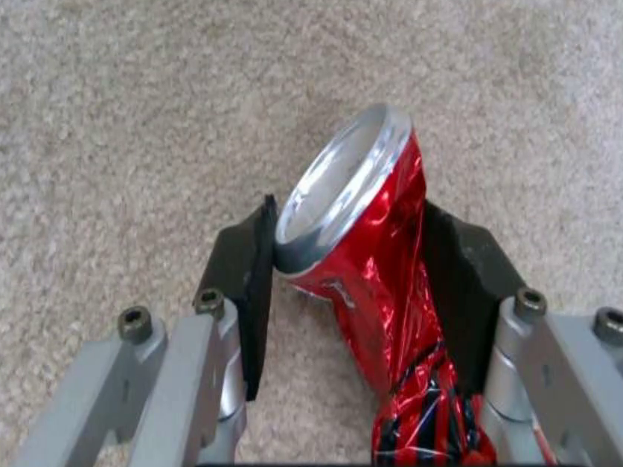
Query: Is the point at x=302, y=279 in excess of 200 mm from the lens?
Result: No
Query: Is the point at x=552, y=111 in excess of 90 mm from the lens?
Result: Yes
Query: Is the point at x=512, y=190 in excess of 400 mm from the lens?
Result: No
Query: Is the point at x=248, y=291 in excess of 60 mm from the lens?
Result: Yes
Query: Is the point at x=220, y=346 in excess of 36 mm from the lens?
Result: Yes
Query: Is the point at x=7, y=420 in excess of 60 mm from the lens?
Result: Yes
